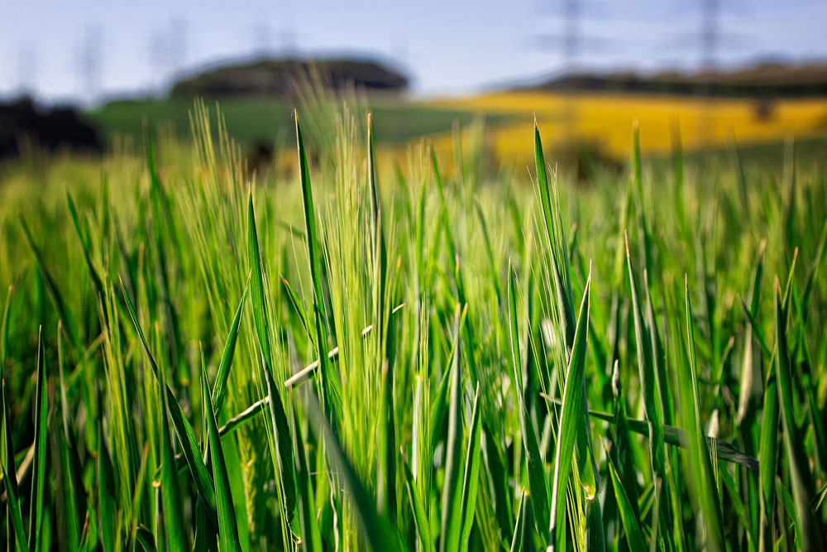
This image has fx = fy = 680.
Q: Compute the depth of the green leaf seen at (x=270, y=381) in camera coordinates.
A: Estimated at 0.417 meters.
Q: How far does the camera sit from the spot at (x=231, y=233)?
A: 0.426 meters, roughly.
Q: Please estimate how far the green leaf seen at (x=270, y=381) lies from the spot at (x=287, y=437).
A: Roughly 0.036 meters.
